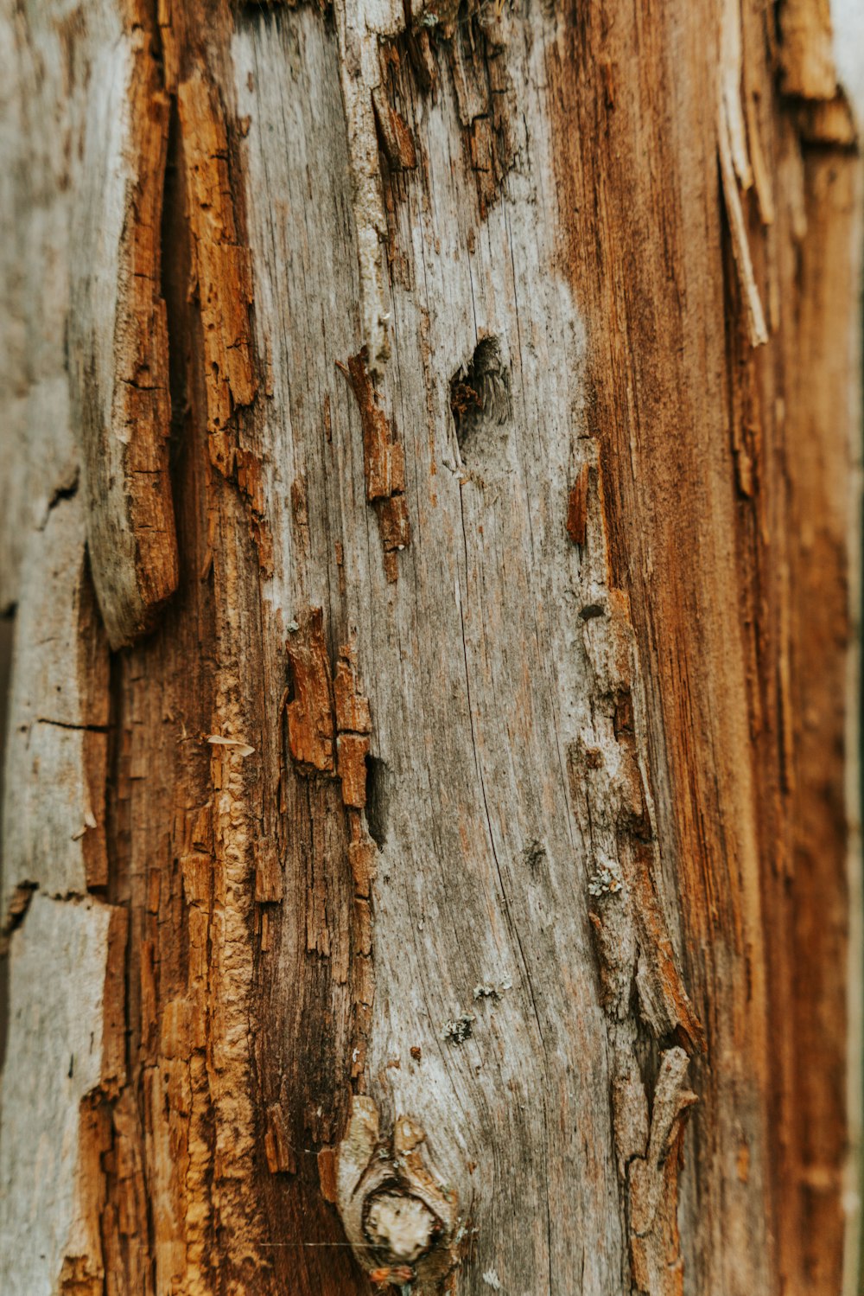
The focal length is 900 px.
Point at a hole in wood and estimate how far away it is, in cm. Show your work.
Position in the image: (480, 400)
Edge pixels: (474, 459), (488, 337)
Span in pixels = sqrt((488 - 474)**2 + (459 - 337)**2) = 123 px
Physical span ~ 3.4 cm
Distance = focal length * physical span / span in pixels = 900 * 3.4 / 123 = 24.9 cm
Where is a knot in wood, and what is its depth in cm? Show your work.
Position in the image: (396, 1197)
Edge pixels: (355, 1095), (428, 1282)
Span in pixels = sqrt((428 - 355)**2 + (1282 - 1095)**2) = 201 px
Physical span ~ 5.1 cm
Distance = focal length * physical span / span in pixels = 900 * 5.1 / 201 = 22.8 cm
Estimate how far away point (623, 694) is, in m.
0.244
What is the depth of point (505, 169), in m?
0.247
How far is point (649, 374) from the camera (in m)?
0.250
